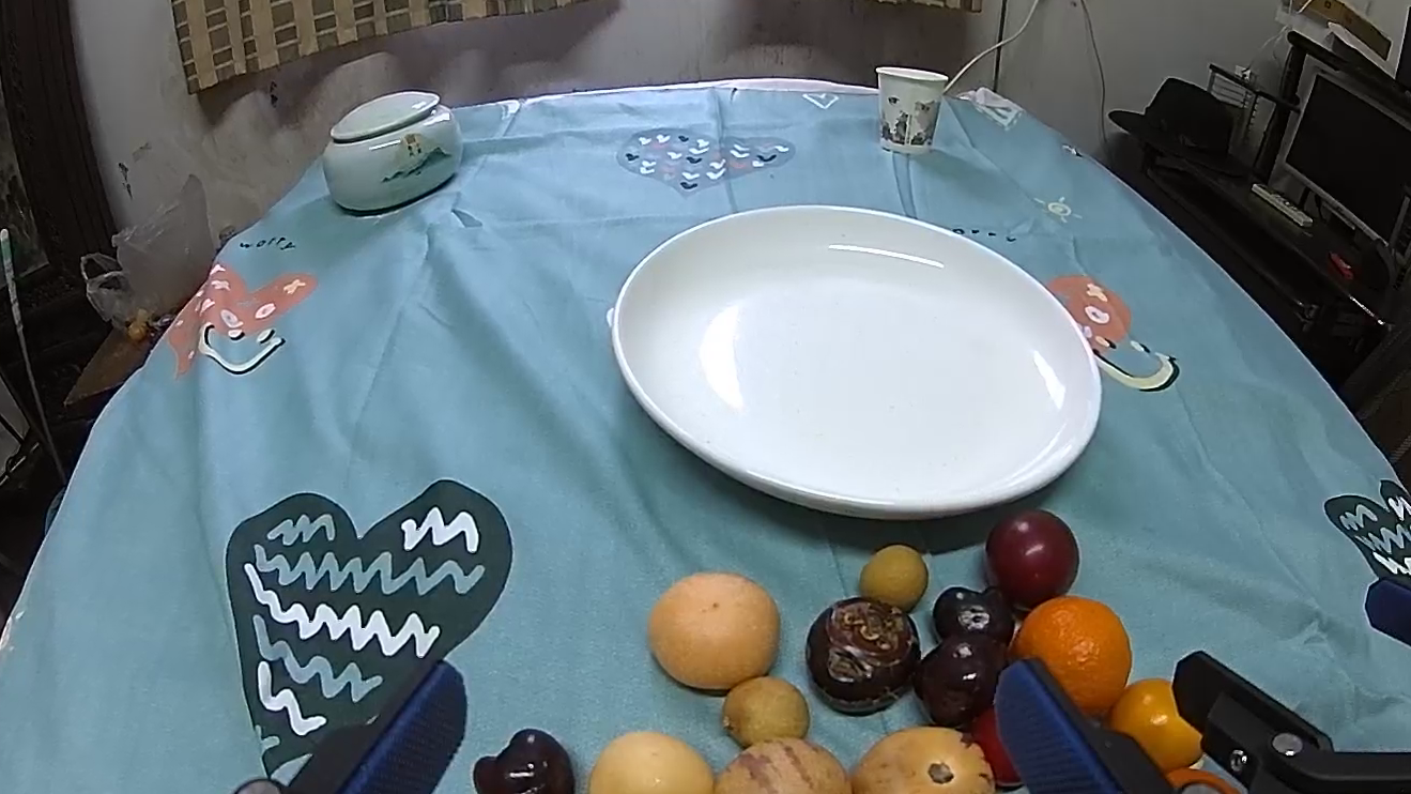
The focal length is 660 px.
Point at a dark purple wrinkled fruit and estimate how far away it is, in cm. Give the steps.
Pixel: (862, 646)
Opposite edges: (806, 641), (914, 671)
Span in pixels = √((914 - 806)² + (671 - 641)²) = 112 px
Actual span ≈ 3.9 cm
Distance from the camera = focal length · actual span / span in pixels = 660 · 3.9 / 112 = 23.0 cm
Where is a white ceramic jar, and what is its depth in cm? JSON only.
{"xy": [393, 149], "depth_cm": 46.4}
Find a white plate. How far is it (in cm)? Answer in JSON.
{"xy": [856, 362], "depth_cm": 34.5}
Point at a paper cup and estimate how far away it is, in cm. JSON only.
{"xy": [909, 96], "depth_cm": 54.3}
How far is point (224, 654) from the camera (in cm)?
21.7
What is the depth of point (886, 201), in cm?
50.2
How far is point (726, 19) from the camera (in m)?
1.013
